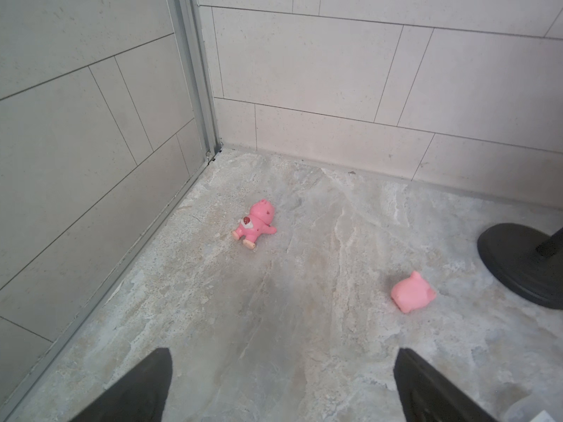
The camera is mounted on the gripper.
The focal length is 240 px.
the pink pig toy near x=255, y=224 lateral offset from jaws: 3.7 cm to the left
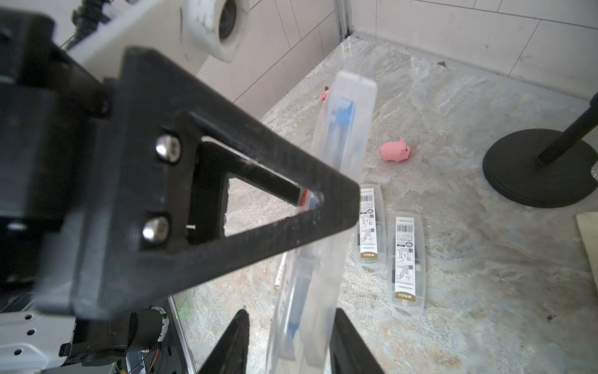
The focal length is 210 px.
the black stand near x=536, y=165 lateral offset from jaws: 33.6 cm to the right
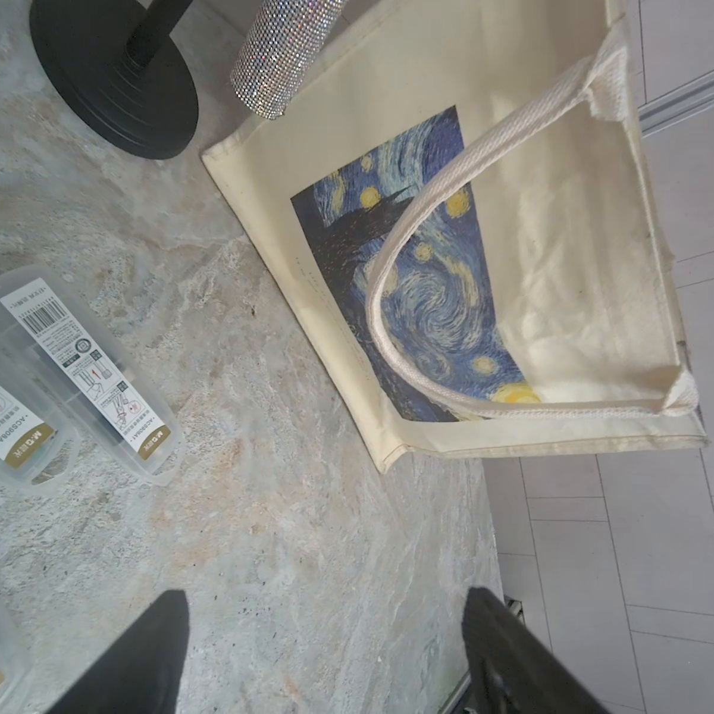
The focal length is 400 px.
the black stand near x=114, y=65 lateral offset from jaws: 14.7 cm to the left
